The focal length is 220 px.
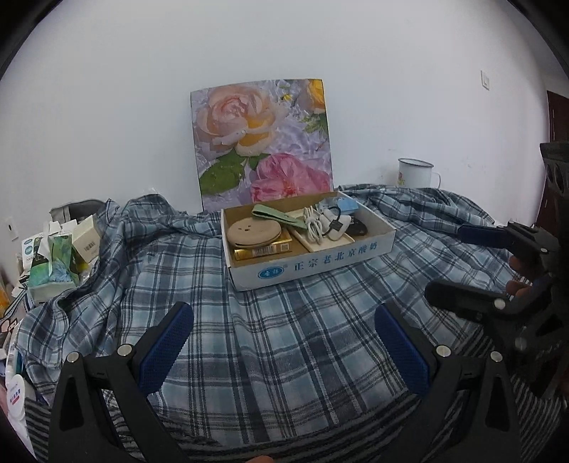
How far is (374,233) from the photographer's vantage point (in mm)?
340

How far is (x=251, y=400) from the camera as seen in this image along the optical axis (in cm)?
14.2

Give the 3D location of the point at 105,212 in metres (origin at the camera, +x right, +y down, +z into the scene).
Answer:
(-0.400, -0.061, 0.362)

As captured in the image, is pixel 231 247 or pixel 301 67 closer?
pixel 231 247

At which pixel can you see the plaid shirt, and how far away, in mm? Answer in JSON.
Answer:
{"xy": [270, 331], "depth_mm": 208}

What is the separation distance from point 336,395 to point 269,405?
5.4cm

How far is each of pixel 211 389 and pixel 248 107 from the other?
0.481 metres

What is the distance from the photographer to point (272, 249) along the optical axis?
317 millimetres

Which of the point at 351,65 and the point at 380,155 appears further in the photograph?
the point at 380,155

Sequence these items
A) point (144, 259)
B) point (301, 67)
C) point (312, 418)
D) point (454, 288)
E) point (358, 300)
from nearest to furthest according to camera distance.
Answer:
point (454, 288), point (312, 418), point (358, 300), point (144, 259), point (301, 67)

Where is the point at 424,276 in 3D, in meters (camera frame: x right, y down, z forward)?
(0.191, 0.049, 0.253)

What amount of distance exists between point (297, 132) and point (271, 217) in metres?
0.222

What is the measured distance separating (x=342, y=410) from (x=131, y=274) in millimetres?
328

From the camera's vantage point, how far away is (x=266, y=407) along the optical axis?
127 millimetres

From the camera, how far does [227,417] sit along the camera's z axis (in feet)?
0.419

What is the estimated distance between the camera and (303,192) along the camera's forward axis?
1.558ft

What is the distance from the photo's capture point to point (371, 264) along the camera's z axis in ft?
0.946

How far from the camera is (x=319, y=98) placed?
41.2 cm
